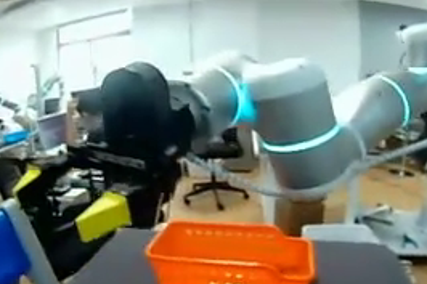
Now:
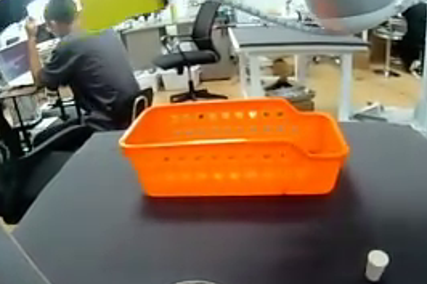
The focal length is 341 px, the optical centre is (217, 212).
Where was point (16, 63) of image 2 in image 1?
[55, 133]
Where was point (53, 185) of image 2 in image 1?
[87, 268]
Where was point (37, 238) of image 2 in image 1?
out of view
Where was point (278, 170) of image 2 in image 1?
out of view
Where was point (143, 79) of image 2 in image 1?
hidden
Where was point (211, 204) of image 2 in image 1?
out of view
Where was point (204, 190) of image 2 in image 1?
out of view
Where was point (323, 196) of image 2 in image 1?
out of view
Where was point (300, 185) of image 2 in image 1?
out of view
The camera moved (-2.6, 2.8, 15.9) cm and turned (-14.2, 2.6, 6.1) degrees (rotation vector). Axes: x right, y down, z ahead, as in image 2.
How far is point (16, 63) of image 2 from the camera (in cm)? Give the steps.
In image 1: (55, 133)
Lens distortion: too large to triangulate
Depth ≈ 168.9 cm
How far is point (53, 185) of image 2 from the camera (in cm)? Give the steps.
In image 1: (87, 268)
Lens distortion: too large to triangulate
Depth ≈ 54.1 cm
